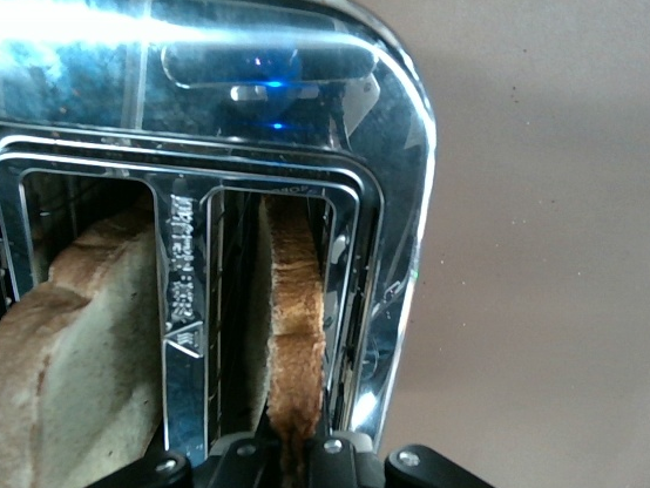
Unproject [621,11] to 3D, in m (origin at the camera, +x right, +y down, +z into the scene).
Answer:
(0.187, -0.147, 0.282)

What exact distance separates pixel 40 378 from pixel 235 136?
77mm

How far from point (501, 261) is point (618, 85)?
14.4 centimetres

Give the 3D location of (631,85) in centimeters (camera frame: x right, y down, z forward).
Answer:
(20.7, -10.7, 30.2)

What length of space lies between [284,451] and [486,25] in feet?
0.896

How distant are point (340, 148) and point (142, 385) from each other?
0.383ft

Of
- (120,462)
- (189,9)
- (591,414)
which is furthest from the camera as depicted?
(591,414)

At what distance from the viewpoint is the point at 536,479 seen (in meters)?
0.461

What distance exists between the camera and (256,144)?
0.395ft

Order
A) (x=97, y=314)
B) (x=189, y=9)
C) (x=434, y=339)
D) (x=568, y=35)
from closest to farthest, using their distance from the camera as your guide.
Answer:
(x=189, y=9), (x=97, y=314), (x=568, y=35), (x=434, y=339)

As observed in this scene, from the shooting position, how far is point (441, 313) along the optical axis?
36.9 cm

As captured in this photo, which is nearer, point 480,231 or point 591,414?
point 480,231

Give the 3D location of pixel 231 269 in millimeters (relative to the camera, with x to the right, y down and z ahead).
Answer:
(-32, 9, 158)

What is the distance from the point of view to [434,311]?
36.8cm

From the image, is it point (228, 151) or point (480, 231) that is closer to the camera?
point (228, 151)

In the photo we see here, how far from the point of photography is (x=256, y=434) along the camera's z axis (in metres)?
0.129

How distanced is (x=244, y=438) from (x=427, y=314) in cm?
26.7

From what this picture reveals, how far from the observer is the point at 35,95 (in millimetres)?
113

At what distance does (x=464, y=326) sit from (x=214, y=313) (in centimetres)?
27.7

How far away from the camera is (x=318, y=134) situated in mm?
120

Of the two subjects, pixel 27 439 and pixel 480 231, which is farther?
pixel 480 231

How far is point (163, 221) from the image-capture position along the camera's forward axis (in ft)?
0.426

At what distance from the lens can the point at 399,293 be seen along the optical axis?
0.145 m
